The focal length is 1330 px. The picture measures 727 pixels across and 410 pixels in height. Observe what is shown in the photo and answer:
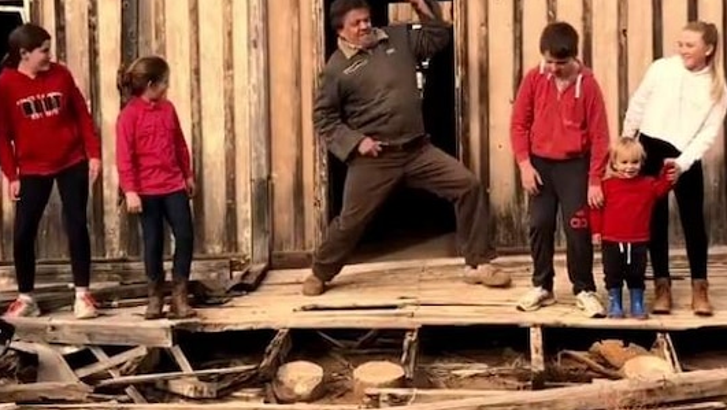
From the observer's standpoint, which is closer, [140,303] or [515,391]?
[515,391]

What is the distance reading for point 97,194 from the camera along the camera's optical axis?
9.70 metres

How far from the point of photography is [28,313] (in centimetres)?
801

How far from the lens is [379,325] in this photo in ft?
24.7

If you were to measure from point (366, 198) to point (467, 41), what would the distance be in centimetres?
157

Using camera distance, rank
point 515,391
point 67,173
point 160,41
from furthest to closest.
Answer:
point 160,41 > point 67,173 > point 515,391

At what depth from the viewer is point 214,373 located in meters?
7.14

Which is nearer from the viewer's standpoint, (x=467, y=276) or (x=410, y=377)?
(x=410, y=377)

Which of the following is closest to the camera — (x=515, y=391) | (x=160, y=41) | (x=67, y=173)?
(x=515, y=391)

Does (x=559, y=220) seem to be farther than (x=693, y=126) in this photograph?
Yes

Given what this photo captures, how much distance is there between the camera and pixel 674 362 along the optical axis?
22.3ft

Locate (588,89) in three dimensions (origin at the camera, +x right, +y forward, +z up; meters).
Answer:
(1.29, 7.64, 0.66)

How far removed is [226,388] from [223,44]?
3132mm

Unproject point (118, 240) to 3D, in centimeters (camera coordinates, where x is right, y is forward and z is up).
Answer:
(-176, 968, -25)

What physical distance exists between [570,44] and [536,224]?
107 cm

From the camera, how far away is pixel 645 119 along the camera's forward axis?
7523mm

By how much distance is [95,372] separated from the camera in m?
7.23

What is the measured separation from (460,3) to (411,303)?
2.38 m

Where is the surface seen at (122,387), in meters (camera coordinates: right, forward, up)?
(-1.25, 7.02, -0.94)

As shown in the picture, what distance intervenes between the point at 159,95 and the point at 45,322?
1.45 metres

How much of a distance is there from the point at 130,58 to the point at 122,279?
5.08ft

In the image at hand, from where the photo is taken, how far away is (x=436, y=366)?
7.57 meters

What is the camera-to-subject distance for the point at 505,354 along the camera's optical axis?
7.76 metres
